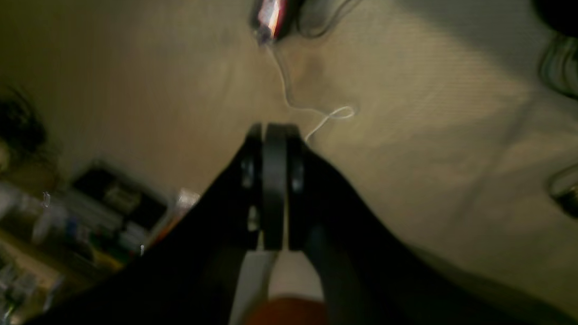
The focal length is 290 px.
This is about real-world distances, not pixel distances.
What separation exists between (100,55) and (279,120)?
67.1cm

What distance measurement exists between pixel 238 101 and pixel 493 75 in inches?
27.83

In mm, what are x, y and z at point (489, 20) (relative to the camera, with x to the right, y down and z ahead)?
(444, -315, 660)

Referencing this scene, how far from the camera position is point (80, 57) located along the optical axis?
102.2 centimetres

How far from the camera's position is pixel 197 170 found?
4.071ft

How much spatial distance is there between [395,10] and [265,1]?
310 millimetres

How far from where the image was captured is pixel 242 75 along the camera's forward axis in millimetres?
891

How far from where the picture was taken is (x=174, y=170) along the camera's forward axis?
1282 mm

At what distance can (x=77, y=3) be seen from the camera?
0.89 metres

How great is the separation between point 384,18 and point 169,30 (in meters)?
0.61

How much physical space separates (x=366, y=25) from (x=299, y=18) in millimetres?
172

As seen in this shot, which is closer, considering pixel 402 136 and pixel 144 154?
pixel 402 136

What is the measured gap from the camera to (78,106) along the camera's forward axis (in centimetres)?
119.3

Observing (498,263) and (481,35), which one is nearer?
(481,35)

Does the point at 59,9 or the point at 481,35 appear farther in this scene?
the point at 59,9

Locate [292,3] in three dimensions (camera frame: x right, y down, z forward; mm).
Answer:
(7, -378, 697)

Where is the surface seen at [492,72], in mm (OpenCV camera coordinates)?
(491, -216, 717)

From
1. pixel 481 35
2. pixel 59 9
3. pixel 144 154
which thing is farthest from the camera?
pixel 144 154

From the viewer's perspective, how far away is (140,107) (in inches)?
43.10

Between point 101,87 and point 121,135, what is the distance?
22.0cm

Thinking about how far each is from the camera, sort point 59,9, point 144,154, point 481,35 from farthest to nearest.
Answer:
point 144,154 > point 59,9 > point 481,35

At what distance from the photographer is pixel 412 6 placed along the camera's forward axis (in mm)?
681

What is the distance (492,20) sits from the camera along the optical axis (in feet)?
2.16
